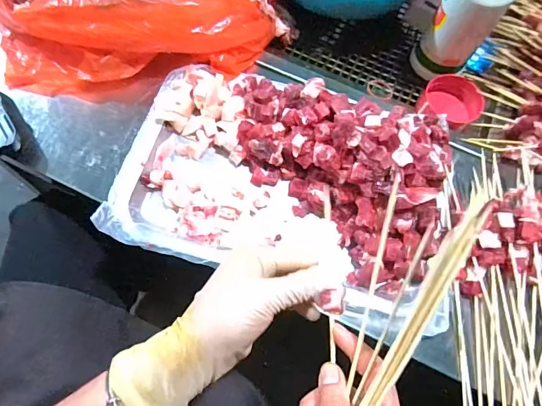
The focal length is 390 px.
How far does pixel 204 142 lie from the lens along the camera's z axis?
1.308 ft

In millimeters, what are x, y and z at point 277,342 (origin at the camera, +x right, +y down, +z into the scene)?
(7, 175, 499)

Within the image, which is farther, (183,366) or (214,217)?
(214,217)

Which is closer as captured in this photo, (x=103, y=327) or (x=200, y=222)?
(x=200, y=222)

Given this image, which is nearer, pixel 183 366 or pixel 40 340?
pixel 183 366

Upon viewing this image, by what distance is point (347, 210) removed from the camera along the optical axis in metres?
0.378

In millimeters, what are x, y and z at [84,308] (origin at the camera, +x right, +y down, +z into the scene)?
(-194, 109, 402)

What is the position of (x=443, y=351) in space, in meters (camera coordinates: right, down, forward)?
(0.154, 0.132, 0.361)

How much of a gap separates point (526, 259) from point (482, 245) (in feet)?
0.150

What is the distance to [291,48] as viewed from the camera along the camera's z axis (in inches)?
19.32

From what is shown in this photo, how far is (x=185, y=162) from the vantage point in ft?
1.306

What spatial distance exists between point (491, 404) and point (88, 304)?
387mm

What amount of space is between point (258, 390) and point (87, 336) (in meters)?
0.212

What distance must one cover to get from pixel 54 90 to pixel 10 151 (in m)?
0.090

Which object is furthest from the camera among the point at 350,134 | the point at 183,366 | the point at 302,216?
the point at 302,216

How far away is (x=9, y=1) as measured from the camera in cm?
39.2

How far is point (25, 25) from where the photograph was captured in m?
0.389

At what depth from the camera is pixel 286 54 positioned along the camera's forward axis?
0.497 meters

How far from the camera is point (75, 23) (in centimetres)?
37.8

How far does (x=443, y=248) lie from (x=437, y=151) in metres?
0.095

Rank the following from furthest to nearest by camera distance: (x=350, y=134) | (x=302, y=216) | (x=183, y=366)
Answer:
(x=302, y=216) > (x=350, y=134) > (x=183, y=366)

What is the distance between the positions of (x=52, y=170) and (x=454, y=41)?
44.6 centimetres

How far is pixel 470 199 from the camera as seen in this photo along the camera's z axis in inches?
16.36
